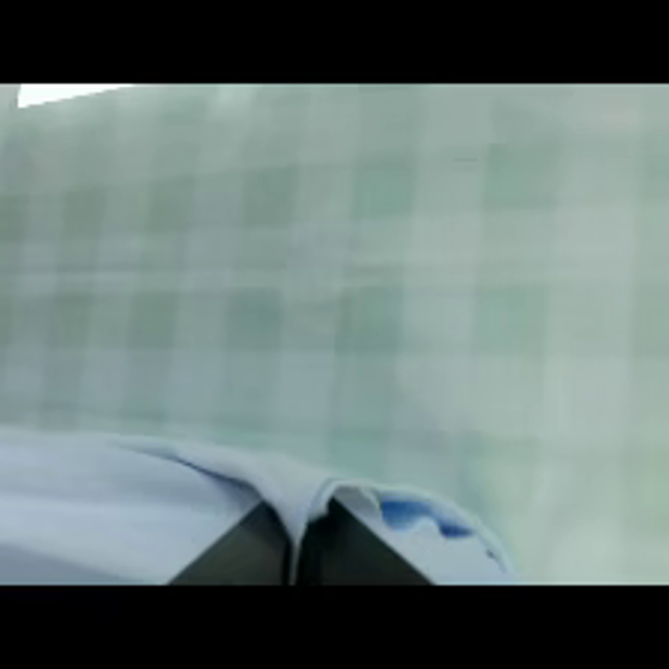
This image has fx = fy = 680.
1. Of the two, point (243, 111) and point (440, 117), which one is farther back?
point (243, 111)
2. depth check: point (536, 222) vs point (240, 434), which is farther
point (240, 434)
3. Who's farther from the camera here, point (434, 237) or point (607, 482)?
point (434, 237)
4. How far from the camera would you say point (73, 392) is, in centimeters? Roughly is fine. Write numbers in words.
fifty centimetres
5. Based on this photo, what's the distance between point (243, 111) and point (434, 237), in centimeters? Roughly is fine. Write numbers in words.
seventeen centimetres
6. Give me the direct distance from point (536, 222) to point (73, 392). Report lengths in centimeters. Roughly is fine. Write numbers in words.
thirty-three centimetres
